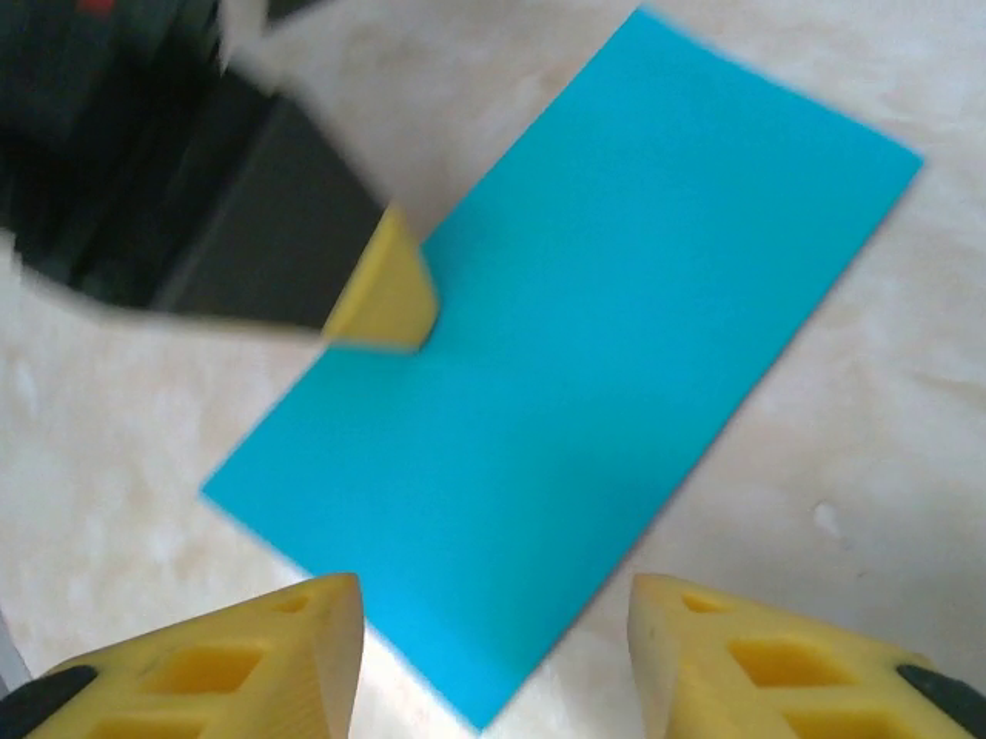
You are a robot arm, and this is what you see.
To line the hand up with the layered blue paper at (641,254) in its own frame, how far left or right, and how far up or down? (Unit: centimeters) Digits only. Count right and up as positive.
[4.3, 2.8]
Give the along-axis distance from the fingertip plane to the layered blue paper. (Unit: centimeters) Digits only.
10.5
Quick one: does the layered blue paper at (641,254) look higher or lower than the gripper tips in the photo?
higher
